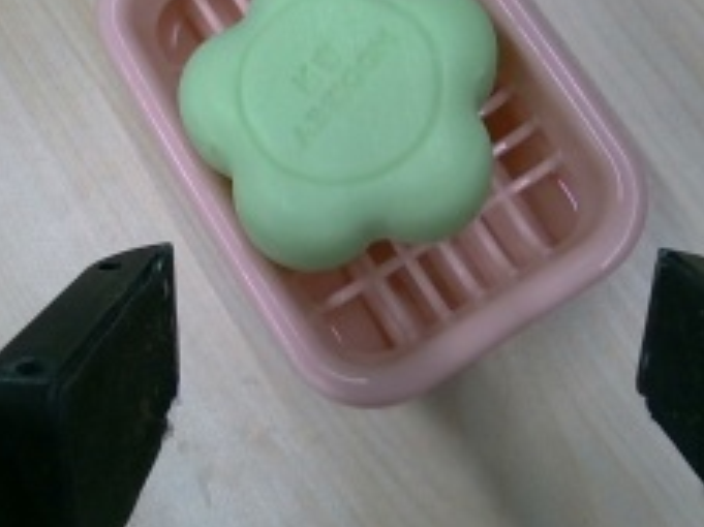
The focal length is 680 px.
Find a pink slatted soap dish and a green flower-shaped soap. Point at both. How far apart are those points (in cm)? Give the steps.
Pink slatted soap dish: pixel (578, 249), depth ≈ 14.0 cm
Green flower-shaped soap: pixel (345, 100), depth ≈ 12.7 cm
Gap in the image plane ≈ 5.6 cm
Depth gap = 14.0 - 12.7 = 1.3 cm
Distance = √(gap in the image plane² + depth gap²) = √(5.6² + 1.3²) = 5.7 cm
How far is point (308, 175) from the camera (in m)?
0.126
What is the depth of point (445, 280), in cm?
15.9
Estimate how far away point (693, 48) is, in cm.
17.4
